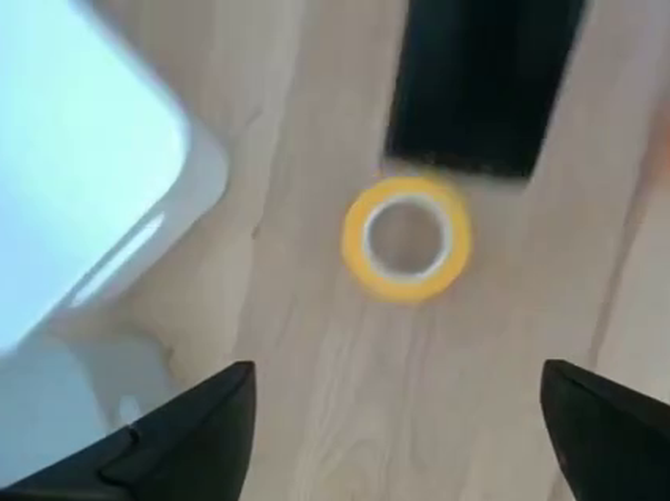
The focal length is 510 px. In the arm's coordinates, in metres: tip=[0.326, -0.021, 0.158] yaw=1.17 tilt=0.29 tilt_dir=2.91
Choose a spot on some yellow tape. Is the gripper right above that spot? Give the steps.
Yellow tape: at (405, 289)
Going straight down, the gripper lands at: (385, 306)
Gap right in the image ≈ 0.009 m
Gap up in the image ≈ 0.012 m
Image right, in the arm's axes = (cos(yaw), sin(yaw)) = (cos(1.17), sin(1.17)) = (0.390, 0.921)
Image up, in the arm's axes = (-sin(yaw), cos(yaw)) = (-0.921, 0.390)
Move = gap right × image right + gap up × image up = 0.009 × (0.390, 0.921) + 0.012 × (-0.921, 0.390) = (-0.008, 0.013) m
New position = tip + move = (0.326, -0.021) + (-0.008, 0.013) = (0.318, -0.008) m
Distance to move = √((-0.008)² + 0.013²) = 0.015 m
Lined up (within 0.02 m)? 0.015 < 0.02, so yes
